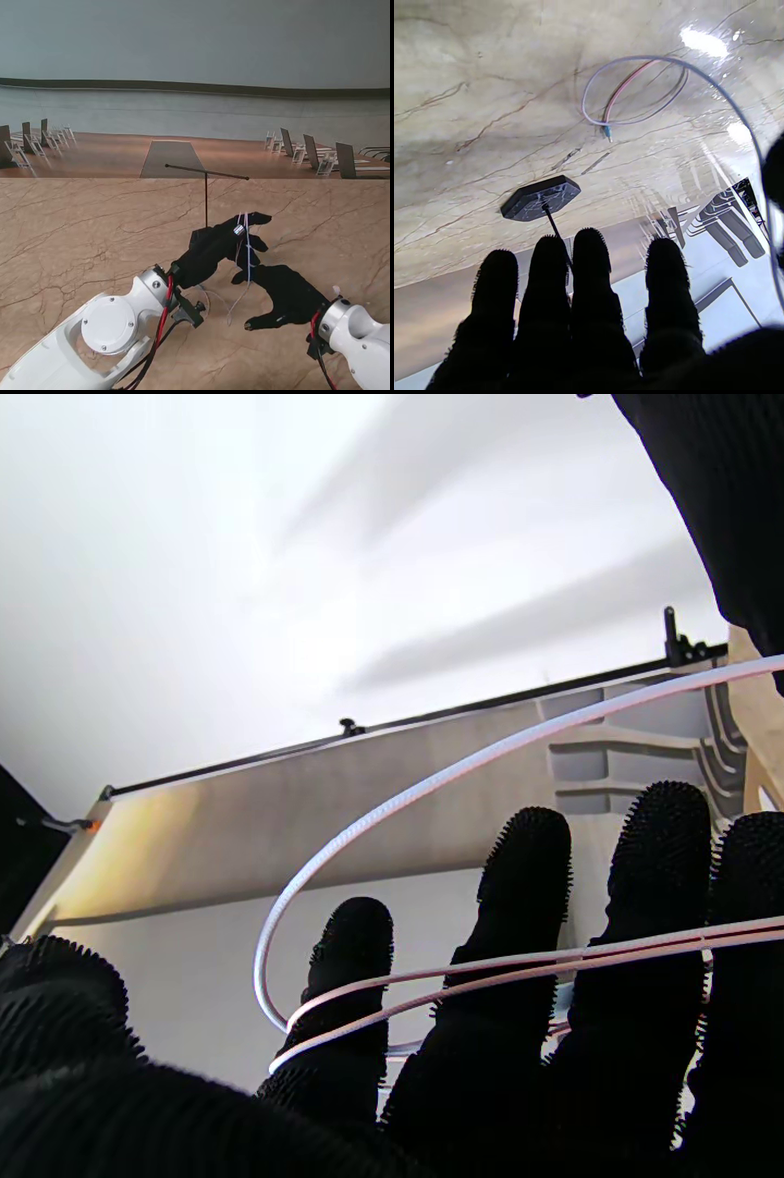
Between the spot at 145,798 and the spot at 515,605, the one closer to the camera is the spot at 145,798.
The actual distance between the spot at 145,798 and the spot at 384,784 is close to 0.51 meters.
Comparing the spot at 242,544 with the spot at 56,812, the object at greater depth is the spot at 56,812.
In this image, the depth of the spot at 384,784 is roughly 0.99 meters.
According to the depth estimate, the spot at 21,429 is 1.46 meters from the camera.
